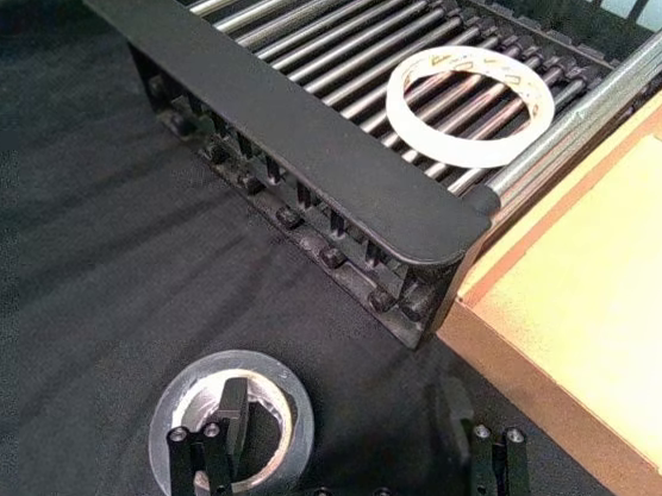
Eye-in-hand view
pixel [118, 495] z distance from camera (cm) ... 18
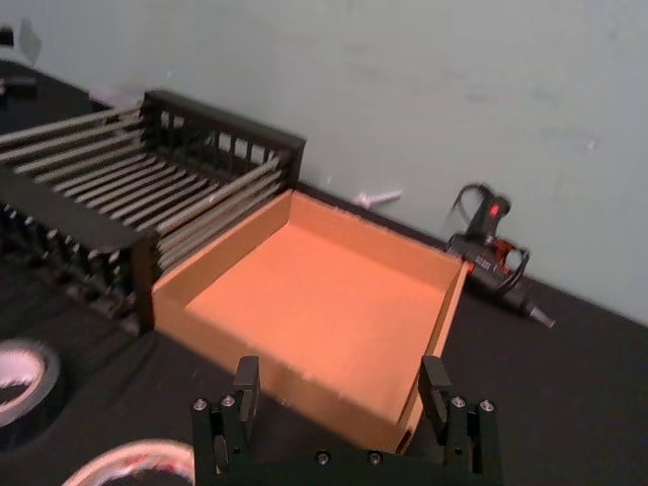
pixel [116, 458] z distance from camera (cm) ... 22
